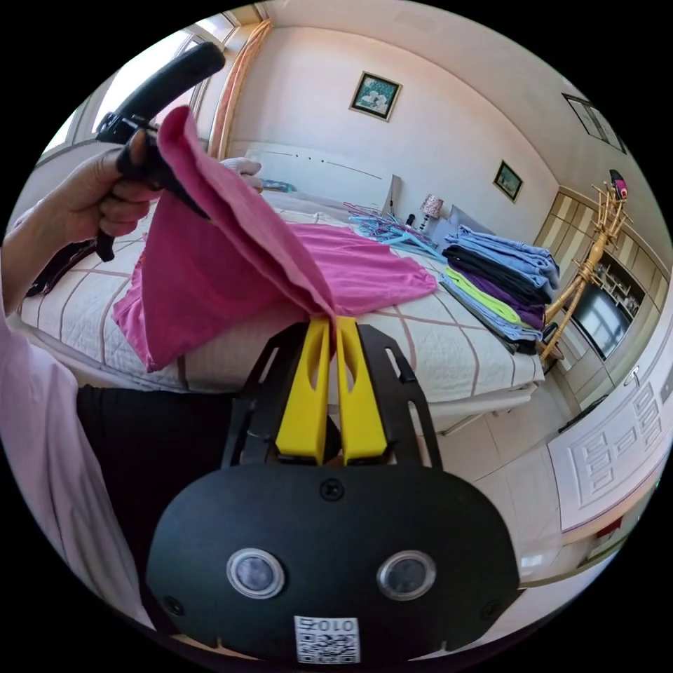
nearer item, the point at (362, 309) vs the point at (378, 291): point at (362, 309)
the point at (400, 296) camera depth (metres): 0.41
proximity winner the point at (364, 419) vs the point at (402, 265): point at (364, 419)
